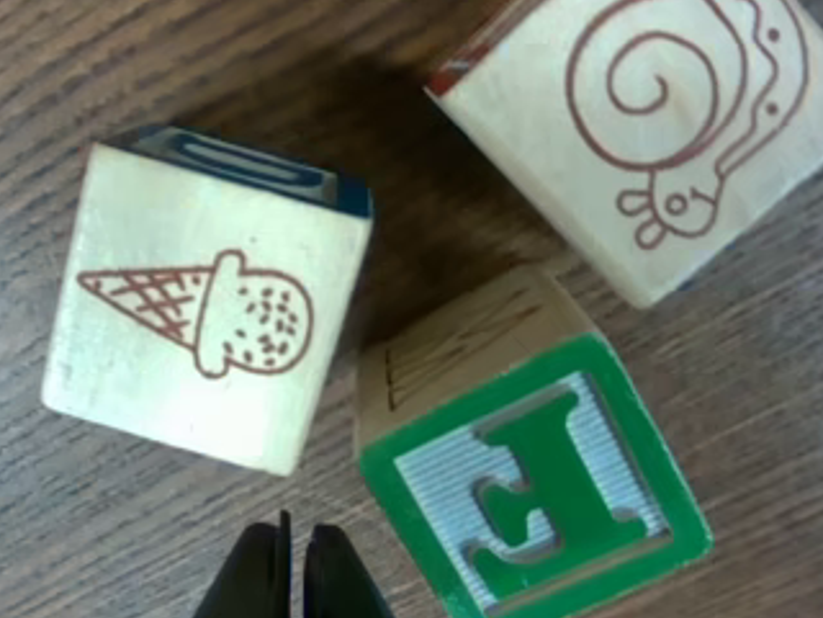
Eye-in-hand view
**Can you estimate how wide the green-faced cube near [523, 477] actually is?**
0.029 m

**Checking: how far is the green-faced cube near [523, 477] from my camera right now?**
0.090 m

